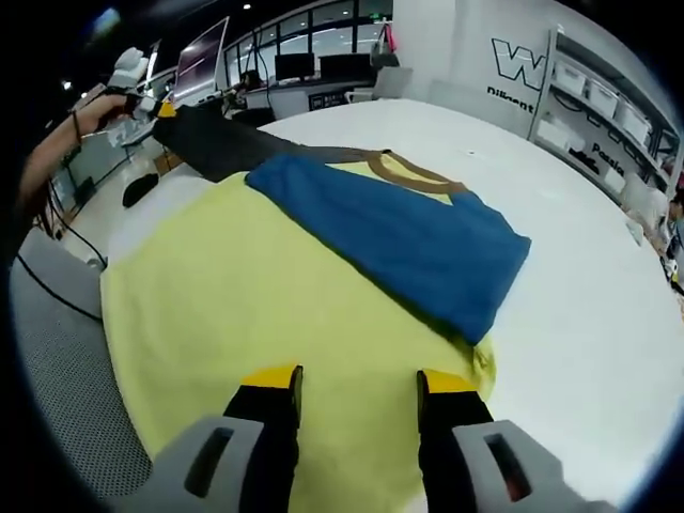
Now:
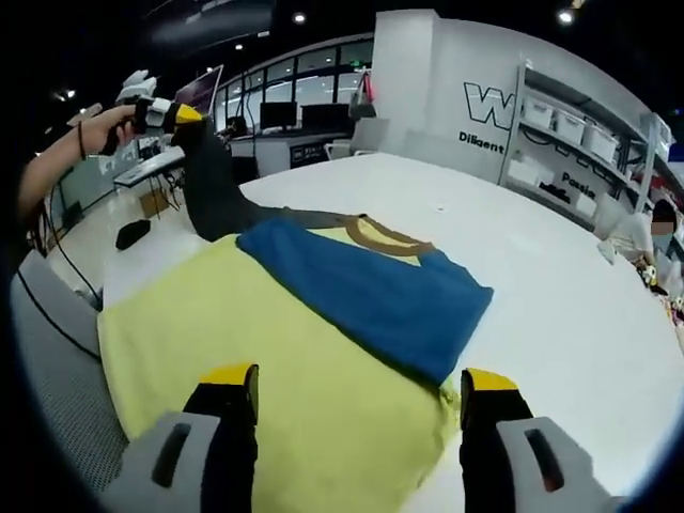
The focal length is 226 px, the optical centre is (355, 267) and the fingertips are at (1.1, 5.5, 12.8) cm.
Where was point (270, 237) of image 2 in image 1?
[283, 173]
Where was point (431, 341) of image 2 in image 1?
[465, 292]
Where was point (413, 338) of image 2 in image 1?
[445, 285]
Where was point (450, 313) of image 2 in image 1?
[486, 261]
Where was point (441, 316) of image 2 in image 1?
[476, 263]
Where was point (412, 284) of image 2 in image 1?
[443, 225]
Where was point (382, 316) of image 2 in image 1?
[409, 258]
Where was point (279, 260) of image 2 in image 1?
[293, 196]
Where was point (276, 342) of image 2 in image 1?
[292, 288]
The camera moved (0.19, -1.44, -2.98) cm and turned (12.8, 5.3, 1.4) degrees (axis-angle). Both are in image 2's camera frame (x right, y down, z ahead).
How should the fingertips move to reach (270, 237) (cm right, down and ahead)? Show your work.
Same point in image 1: (283, 173)
Lens distortion: small
Without the rotation = (283, 173) rotated by (-12.8, -5.3, -1.4) degrees = (263, 228)
Disparity in y = 228 - 237 = -9 px, too small to triangulate
Depth ≈ 28.9 cm
Right of the camera ≈ -11.4 cm
Down from the camera ≈ -4.1 cm
From the fingertips = (right, down, depth) - fingertips = (-11.4, -4.1, 28.9) - (1.1, 5.5, 12.8) = (-12.5, -9.6, 16.1) cm
Between the fingers? no
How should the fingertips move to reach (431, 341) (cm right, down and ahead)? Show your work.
Same point in image 1: (465, 292)
Lens distortion: too large to triangulate
Depth ≈ 17.6 cm
Right of the camera ≈ 6.4 cm
Down from the camera ≈ 6.2 cm
From the fingertips = (right, down, depth) - fingertips = (6.4, 6.2, 17.6) - (1.1, 5.5, 12.8) = (5.3, 0.7, 4.8) cm
Between the fingers? no
